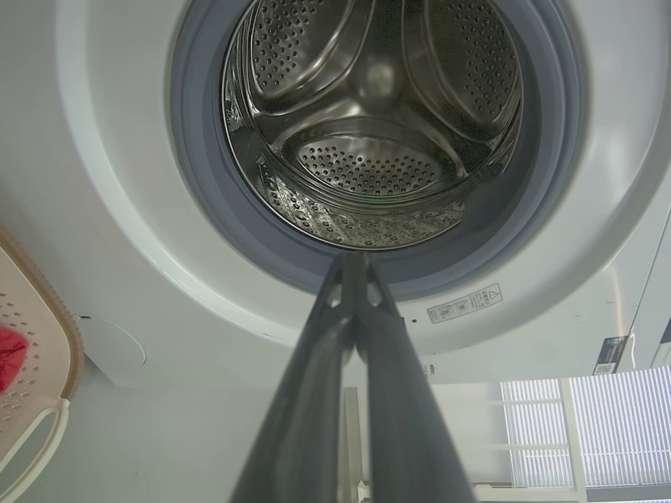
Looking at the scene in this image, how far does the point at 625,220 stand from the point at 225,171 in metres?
0.386

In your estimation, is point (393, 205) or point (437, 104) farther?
point (393, 205)

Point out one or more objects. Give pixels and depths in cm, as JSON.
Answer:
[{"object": "drum", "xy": [368, 119], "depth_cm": 66.3}]

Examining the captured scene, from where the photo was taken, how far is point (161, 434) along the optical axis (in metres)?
0.678

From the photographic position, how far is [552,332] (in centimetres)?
35.4

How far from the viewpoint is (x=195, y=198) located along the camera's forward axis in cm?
35.4

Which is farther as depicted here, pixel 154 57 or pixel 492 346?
pixel 492 346

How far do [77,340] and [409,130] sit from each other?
1.984 ft

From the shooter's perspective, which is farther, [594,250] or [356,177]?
[356,177]

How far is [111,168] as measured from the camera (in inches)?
13.51

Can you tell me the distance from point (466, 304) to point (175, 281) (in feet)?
1.071

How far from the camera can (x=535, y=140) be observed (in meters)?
0.270

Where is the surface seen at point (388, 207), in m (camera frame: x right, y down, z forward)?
(0.118, -0.099, 0.765)

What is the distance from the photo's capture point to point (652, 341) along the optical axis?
0.348 meters

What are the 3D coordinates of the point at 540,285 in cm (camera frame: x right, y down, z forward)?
(21.1, 3.5, 34.1)

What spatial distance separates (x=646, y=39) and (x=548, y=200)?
133mm

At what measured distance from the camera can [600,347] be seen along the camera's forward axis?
359 mm

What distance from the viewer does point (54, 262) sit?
0.413 metres
